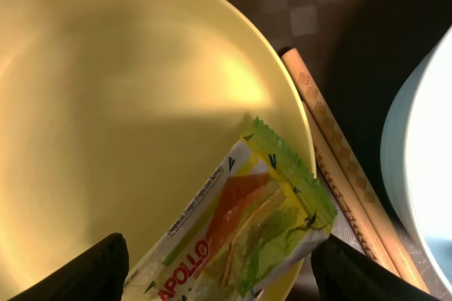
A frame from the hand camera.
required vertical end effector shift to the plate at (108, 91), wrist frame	up by 4 cm
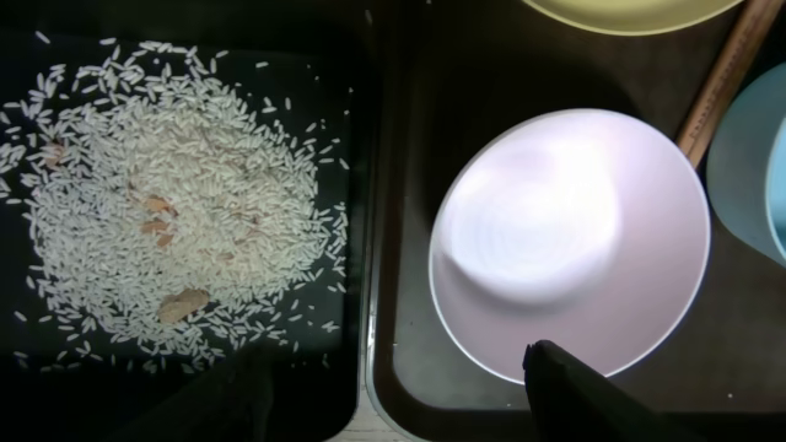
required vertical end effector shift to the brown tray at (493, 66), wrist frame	up by 6 cm
